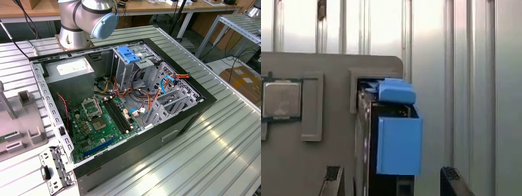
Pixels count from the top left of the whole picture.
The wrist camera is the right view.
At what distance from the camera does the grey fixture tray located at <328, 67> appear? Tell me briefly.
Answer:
Looks like 310 mm.
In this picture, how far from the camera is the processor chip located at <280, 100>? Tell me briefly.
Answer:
298 mm from the camera.
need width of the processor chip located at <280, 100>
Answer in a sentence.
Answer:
My estimate is 33 mm.
